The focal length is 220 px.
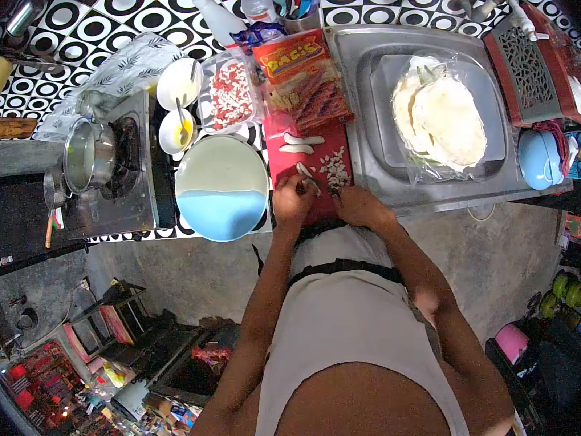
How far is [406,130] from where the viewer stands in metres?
0.384

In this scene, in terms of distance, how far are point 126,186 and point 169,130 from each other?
191mm

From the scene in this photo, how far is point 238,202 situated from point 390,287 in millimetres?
387

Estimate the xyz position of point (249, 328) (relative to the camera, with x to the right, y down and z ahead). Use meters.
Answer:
(-0.073, 0.200, 0.365)

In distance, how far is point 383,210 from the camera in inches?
14.19

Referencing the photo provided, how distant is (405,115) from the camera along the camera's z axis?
0.381 meters

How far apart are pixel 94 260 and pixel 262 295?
6.946 feet

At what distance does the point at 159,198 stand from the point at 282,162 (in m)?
0.370

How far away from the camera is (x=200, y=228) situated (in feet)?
1.835

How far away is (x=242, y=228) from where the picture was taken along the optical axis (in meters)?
0.537

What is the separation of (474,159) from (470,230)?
44.04 inches

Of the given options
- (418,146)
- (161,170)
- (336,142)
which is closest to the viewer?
(418,146)

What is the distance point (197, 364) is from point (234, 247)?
0.842 metres

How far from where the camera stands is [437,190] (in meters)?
0.443

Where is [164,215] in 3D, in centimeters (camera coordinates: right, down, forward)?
(-36.8, -0.5, 58.0)

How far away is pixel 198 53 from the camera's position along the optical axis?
45.4 cm

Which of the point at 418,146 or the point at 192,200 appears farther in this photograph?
the point at 192,200

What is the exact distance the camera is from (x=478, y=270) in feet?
3.775

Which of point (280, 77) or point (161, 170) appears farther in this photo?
point (161, 170)

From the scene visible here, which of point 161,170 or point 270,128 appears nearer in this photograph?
point 270,128

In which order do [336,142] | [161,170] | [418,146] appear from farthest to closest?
[161,170]
[336,142]
[418,146]

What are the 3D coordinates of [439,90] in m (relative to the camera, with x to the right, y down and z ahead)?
(0.319, -0.267, 0.337)

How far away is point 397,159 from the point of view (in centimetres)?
50.2
